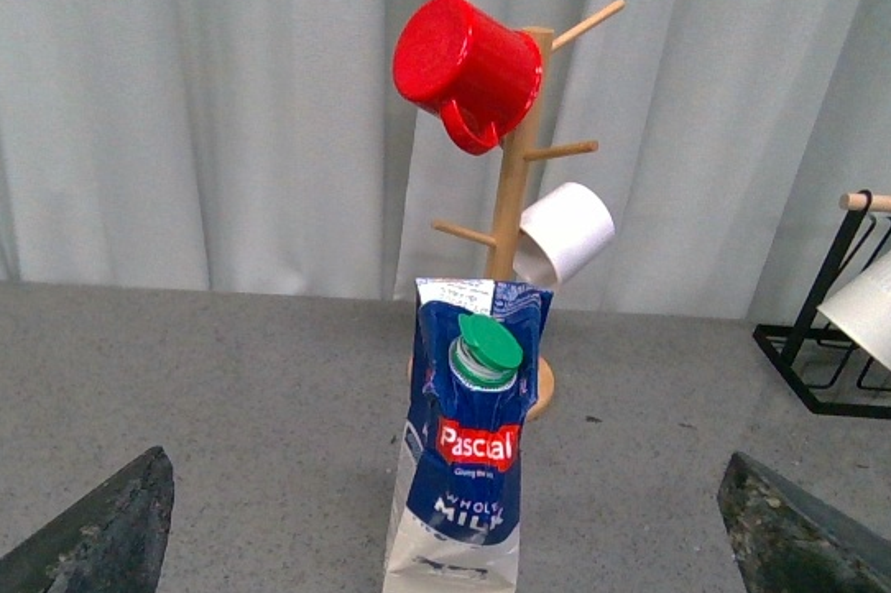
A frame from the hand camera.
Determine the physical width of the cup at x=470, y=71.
9.3 centimeters
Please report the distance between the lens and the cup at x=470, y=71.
38.5 centimeters
